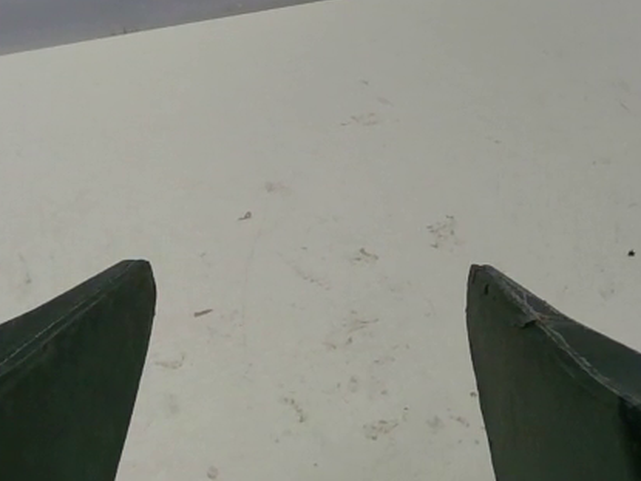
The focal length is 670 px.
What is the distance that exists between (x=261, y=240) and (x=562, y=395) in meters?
0.423

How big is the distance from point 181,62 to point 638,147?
44.1 cm

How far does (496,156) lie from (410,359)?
22.7cm

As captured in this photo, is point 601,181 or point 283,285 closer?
point 283,285

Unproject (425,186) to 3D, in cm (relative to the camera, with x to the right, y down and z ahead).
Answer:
(8.7, -4.6, 55.3)

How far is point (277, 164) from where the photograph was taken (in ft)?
1.837

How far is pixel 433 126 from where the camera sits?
1.988ft

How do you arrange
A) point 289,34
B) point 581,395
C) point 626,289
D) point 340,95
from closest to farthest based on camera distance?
point 581,395 < point 626,289 < point 340,95 < point 289,34

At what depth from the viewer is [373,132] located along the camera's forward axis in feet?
1.949

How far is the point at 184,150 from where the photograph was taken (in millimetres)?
565

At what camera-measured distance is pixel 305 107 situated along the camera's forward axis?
0.613 m

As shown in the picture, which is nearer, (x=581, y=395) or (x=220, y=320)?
(x=581, y=395)

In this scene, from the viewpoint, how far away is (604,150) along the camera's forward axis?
0.598 metres

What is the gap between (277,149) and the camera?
22.51 inches

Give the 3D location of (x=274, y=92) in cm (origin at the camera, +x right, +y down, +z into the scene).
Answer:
(-4.3, -14.1, 62.5)

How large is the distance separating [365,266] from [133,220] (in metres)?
0.178

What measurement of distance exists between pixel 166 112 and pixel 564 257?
36.0cm

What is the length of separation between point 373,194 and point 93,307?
43.9 centimetres

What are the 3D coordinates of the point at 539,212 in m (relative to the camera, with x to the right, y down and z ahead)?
(0.179, -0.023, 0.541)

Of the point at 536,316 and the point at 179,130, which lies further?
the point at 179,130

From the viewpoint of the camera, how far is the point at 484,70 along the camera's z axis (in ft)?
2.197

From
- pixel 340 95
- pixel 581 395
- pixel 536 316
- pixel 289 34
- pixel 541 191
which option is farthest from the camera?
pixel 289 34

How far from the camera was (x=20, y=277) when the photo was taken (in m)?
0.468
